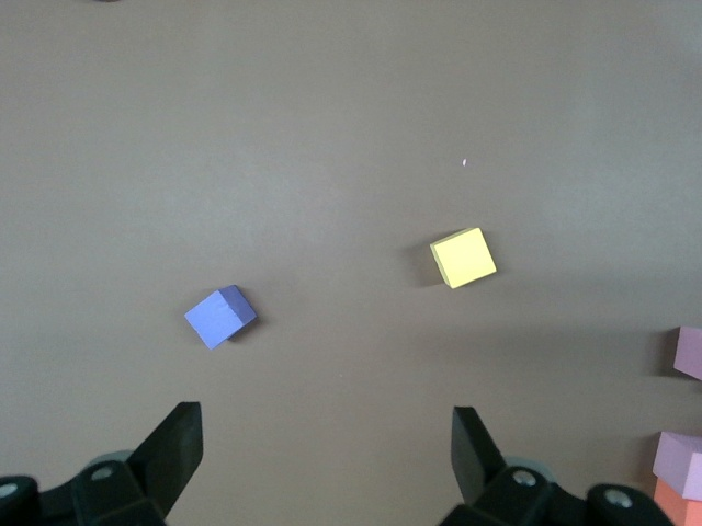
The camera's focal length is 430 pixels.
Question: Scanning this photo from bottom to top, which do you reach first, the purple block located at (678, 457) or the blue block located at (225, 311)?
Answer: the purple block

Question: If a zoomed-in crop is centered on the blue block located at (225, 311) and I want it on the purple block located at (678, 457) instead, which way do I slide the crop, left or right?
Answer: right

Question: If y coordinates were measured upward from the bottom edge of the photo, which of the blue block located at (225, 311) or the purple block located at (678, 457) would have the larger y?
Answer: the blue block

Question: If you reflected this image in a mirror held along its side edge, would the reflection show the blue block located at (225, 311) to the right or left of the purple block located at (678, 457)?
Answer: right

